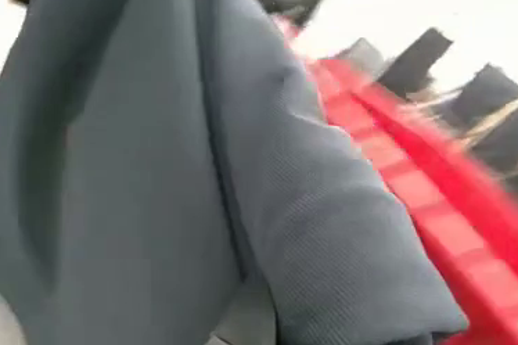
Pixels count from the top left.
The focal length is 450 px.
The lateral and vertical move bringing the gripper in line with the fabric at (166, 179) is 3cm left and 2cm up.
